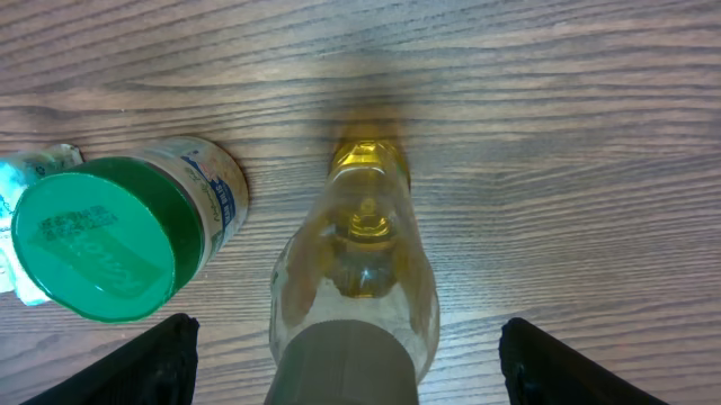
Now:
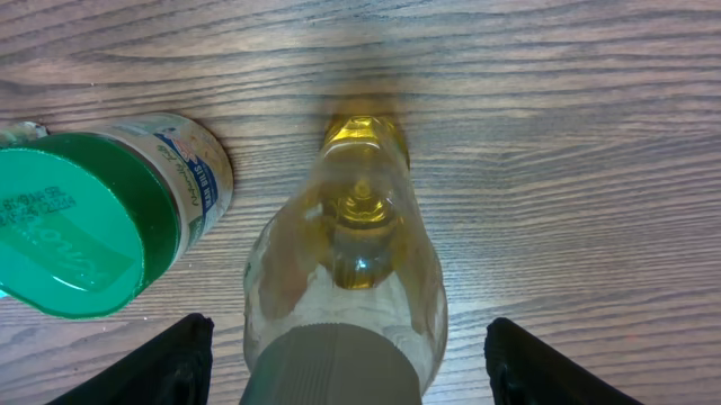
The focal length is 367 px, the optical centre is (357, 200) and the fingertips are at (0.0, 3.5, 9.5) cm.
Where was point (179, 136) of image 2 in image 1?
[202, 158]
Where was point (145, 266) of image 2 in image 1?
[176, 275]
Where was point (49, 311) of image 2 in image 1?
[88, 315]
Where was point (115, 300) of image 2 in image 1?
[147, 306]
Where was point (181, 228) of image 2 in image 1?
[205, 242]
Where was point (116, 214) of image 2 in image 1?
[152, 229]
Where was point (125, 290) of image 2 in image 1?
[156, 297]
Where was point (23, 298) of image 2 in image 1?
[65, 304]
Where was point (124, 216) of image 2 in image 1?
[159, 231]
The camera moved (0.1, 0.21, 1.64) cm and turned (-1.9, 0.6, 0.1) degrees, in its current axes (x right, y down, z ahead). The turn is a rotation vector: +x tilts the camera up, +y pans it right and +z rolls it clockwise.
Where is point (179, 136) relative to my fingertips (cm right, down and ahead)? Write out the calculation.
In image 1: (202, 158)
Lens distortion: small
With the camera's turn undone = (202, 158) rotated by (1.9, -0.6, -0.1) degrees = (197, 146)
Shift in x = 197 - 179 = 18 px
Pixels from centre = 197 - 357 = -160 px
Depth = (focal length * move right - pixels from centre * move ahead) / shift = (367 * 0.1 - (-160) * 1.64) / 18 = (36.7 - (-262.4)) / 18 = 299.1 / 18 = 16.6 cm
Right of the camera = (x - centre x) * depth / focal length = (179 - 357) * 16.6 / 367 = -8.1 cm
Down from the camera = (y - centre y) * depth / focal length = (136 - 200) * 16.6 / 367 = -2.9 cm
From the fingertips = (right, down, depth) - fingertips = (-8.1, -2.9, 16.6) - (0.0, 3.5, 9.5) = (-8.1, -6.4, 7.1) cm
Would the fingertips close on that exact spot? no
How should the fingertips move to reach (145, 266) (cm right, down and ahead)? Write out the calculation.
In image 1: (176, 275)
Lens distortion: small
With the camera's turn undone = (176, 275) rotated by (1.9, -0.6, -0.1) degrees = (172, 263)
Shift in x = 172 - 145 = 27 px
Pixels from centre = 172 - 357 = -185 px
Depth = (focal length * move right - pixels from centre * move ahead) / shift = (367 * 0.1 - (-185) * 1.64) / 27 = (36.7 - (-303.4)) / 27 = 340.1 / 27 = 12.6 cm
Right of the camera = (x - centre x) * depth / focal length = (145 - 357) * 12.6 / 367 = -7.3 cm
Down from the camera = (y - centre y) * depth / focal length = (266 - 200) * 12.6 / 367 = 2.3 cm
From the fingertips = (right, down, depth) - fingertips = (-7.3, 2.3, 12.6) - (0.0, 3.5, 9.5) = (-7.3, -1.2, 3.1) cm
Would the fingertips close on that exact spot? no
